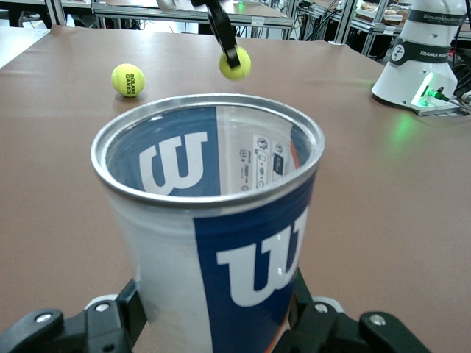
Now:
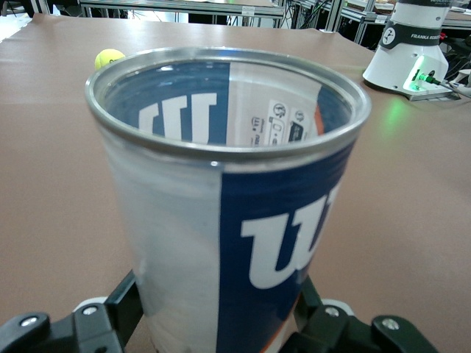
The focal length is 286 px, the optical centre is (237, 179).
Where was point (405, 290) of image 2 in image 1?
[413, 310]
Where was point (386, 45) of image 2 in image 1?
[395, 61]
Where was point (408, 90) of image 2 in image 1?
[417, 106]
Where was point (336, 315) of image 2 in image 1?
on the gripper
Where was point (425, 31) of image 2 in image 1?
[434, 49]
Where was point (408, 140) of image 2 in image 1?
[417, 157]
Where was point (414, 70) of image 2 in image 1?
[423, 86]
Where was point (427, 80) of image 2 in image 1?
[435, 96]
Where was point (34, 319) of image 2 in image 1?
on the gripper
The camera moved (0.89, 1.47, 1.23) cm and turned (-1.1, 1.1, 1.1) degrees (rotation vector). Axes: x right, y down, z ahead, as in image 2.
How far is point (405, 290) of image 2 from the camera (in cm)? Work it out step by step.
Same point in image 1: (413, 310)
Lens distortion: small
Without the rotation = (413, 310) rotated by (1.1, -1.1, -1.1) degrees = (406, 299)
Disparity in y = 299 - 290 = 9 px, too small to triangulate
Depth by eye ~ 26.9 cm
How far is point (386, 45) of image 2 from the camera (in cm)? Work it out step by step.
Same point in image 1: (395, 61)
Lens distortion: small
Without the rotation = (395, 61) rotated by (1.1, -1.1, -1.1) degrees = (387, 53)
Disparity in y = 53 - 45 = 8 px, too small to triangulate
Depth by eye ~ 67.9 cm
